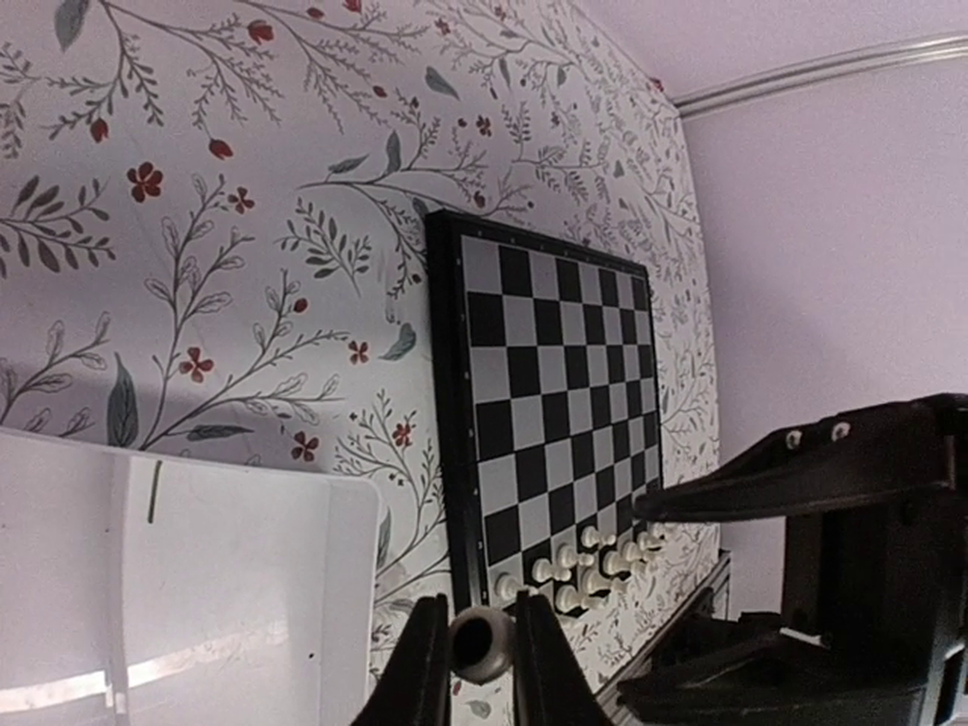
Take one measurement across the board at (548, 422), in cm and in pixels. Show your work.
True size ≈ 21.7 cm
Edge pixels: (535, 234), (557, 551)
Size in pixels = √((557 - 535)² + (551 - 234)²) = 318 px
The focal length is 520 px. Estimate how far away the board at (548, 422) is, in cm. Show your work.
Distance from the camera = focal length · true size / size in pixels = 520 · 21.7 / 318 = 35.5 cm
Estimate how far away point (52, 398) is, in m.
0.142
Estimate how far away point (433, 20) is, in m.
0.309
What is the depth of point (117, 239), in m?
0.164
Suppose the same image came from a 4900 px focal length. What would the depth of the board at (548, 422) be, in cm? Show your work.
Distance from the camera = focal length · true size / size in pixels = 4900 · 21.7 / 318 = 334.4 cm
